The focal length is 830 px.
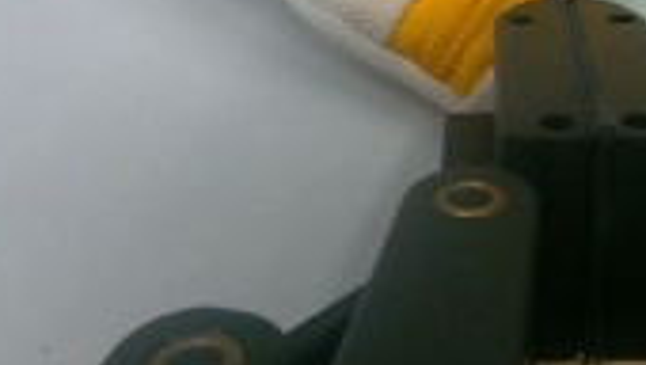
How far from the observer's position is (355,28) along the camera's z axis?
0.356ft

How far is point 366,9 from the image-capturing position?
10.9 cm

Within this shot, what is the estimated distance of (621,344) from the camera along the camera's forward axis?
7.9 centimetres

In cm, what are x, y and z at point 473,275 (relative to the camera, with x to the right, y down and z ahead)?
(1.2, 0.7, 6.3)

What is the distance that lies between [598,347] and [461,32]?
0.147 feet

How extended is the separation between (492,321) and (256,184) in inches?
2.17

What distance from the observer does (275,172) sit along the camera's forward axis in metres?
0.109

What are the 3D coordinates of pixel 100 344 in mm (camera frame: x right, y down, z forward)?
(-25, 18, 105)

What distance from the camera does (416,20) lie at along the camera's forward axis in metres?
0.108

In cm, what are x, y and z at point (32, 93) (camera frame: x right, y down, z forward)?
(-3.7, -1.2, 11.9)

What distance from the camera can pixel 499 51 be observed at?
3.53 inches

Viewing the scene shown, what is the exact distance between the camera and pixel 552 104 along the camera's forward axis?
79 mm

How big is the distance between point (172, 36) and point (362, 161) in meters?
0.033

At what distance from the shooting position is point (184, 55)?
11.8 centimetres

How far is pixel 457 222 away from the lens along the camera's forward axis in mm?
70
